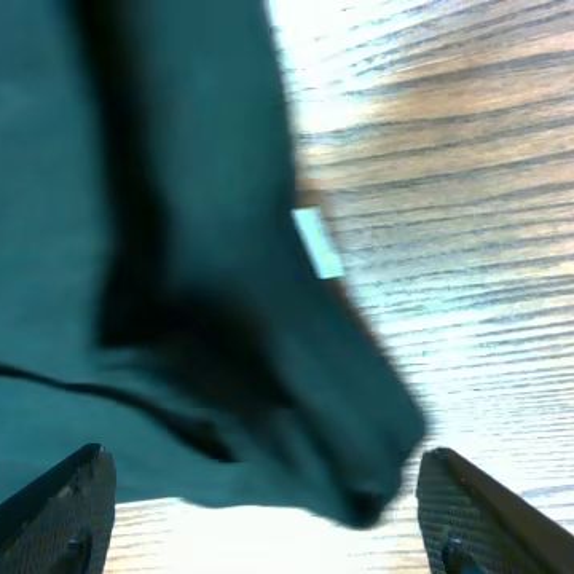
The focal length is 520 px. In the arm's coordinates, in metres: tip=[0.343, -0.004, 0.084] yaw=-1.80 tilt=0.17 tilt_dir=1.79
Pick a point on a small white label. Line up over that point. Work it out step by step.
Small white label: at (316, 243)
Spot straight below the gripper: (306, 265)
Gap right in the picture ≈ 0.003 m
Gap up in the picture ≈ 0.006 m
Picture right, in the arm's axes = (cos(yaw), sin(yaw)) = (cos(-1.80), sin(-1.80)) = (-0.227, -0.974)
Picture up, in the arm's axes = (-sin(yaw), cos(yaw)) = (0.974, -0.227)
Move = gap right · picture right + gap up · picture up = 0.003 · (-0.227, -0.974) + 0.006 · (0.974, -0.227) = (0.005, -0.004) m
Target = tip + move = (0.343, -0.004) + (0.005, -0.004) = (0.348, -0.008) m
Distance to move = √(0.005² + (-0.004)²) = 0.006 m
Lined up to begin with (within 0.02 m)? 0.006 < 0.02, so yes
